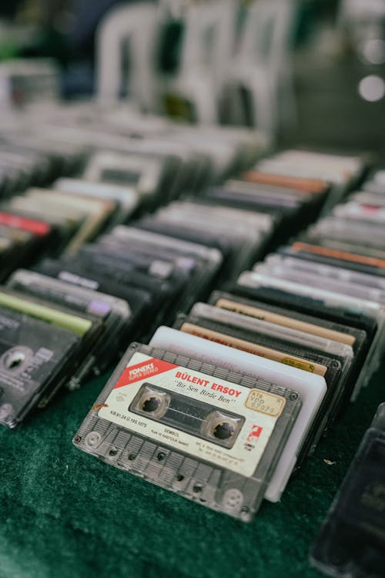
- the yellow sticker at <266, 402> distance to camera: 42.9 cm
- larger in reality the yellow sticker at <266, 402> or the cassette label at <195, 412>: The cassette label
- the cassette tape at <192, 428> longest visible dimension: 10.1 cm
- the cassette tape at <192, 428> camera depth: 43.6 cm
